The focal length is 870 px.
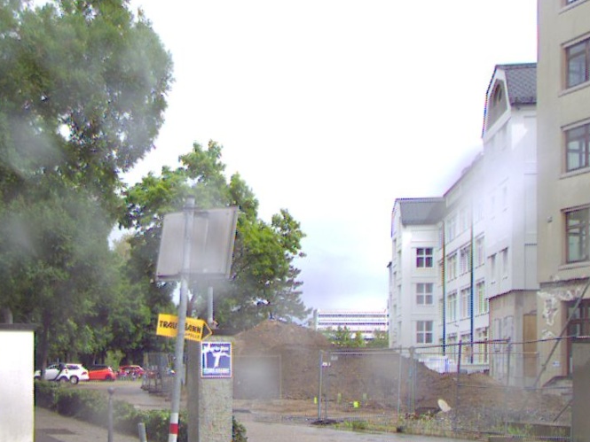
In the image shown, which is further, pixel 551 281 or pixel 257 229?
pixel 551 281

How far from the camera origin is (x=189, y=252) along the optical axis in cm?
853

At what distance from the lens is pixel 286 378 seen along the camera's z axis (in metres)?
39.1

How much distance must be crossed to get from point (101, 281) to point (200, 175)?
22504 millimetres

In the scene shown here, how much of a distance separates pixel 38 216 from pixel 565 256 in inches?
1293

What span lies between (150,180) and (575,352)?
29536 mm

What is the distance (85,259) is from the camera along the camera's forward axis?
19.2 m

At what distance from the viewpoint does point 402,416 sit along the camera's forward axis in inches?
832

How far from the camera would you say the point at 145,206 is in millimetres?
40548

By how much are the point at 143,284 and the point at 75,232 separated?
62.8ft

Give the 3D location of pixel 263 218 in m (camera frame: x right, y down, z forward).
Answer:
(-1.60, -0.10, 42.36)

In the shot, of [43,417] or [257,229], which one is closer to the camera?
[43,417]

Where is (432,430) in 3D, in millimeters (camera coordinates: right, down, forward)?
(2922, 4362, 19416)

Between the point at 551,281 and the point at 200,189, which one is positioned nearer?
the point at 200,189

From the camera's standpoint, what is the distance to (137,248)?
138 feet

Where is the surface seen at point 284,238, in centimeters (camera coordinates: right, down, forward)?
(-62, 82, 4276)

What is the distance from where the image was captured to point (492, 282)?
61.0m

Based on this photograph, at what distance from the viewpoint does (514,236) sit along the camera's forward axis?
190 ft

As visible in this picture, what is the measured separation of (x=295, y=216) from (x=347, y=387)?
29.9 ft

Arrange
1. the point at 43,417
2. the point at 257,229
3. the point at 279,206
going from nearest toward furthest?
the point at 43,417 < the point at 257,229 < the point at 279,206

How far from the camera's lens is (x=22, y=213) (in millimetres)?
16903

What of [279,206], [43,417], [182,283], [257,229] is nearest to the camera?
[182,283]

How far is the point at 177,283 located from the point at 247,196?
35.9 metres
